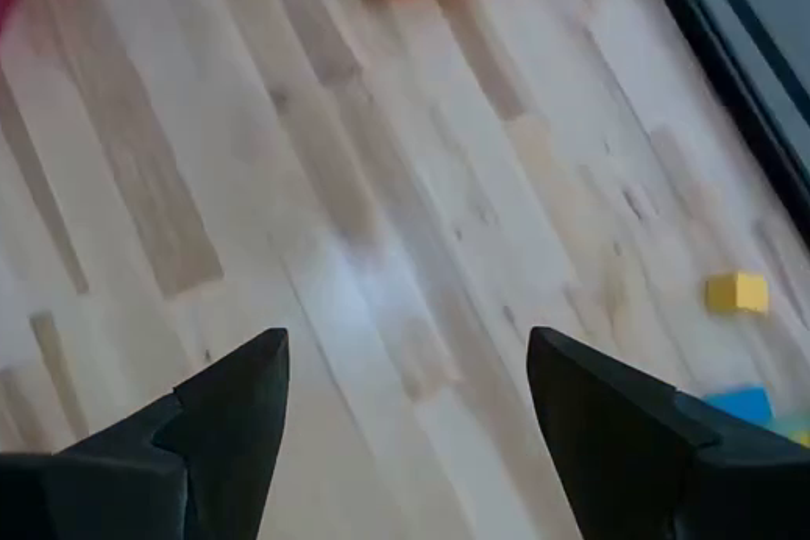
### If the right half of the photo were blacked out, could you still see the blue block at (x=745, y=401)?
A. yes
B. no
B

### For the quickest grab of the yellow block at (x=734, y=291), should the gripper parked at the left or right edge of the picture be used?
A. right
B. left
A

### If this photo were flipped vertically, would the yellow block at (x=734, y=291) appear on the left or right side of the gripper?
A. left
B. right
B

